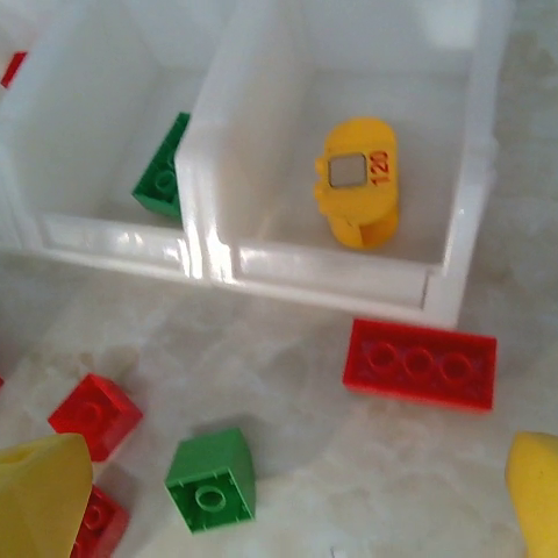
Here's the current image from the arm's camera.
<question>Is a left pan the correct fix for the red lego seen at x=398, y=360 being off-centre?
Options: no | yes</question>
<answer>no</answer>
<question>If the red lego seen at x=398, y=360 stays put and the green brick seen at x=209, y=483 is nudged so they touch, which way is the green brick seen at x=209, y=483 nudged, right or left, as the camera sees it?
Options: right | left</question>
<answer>right</answer>
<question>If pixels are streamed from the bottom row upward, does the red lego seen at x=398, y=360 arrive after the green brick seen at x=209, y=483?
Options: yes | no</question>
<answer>yes</answer>
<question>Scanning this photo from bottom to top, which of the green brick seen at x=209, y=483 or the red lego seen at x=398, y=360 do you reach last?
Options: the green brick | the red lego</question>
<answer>the red lego</answer>
